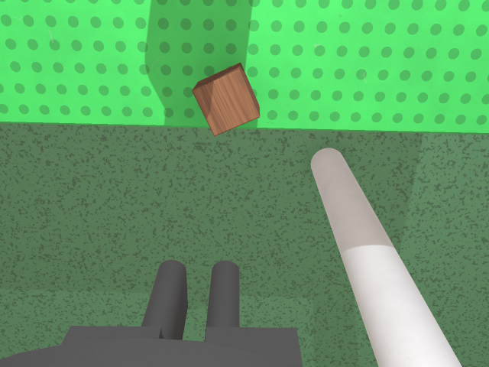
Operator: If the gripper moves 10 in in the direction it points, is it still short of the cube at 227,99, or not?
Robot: No
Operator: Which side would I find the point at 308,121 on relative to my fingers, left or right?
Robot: Right
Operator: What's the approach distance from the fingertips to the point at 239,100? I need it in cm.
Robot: Approximately 19.3 cm
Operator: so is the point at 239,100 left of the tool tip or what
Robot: No
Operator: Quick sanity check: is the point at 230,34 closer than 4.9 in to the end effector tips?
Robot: No
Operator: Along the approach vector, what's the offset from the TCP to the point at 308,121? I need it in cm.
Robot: Approximately 22.7 cm
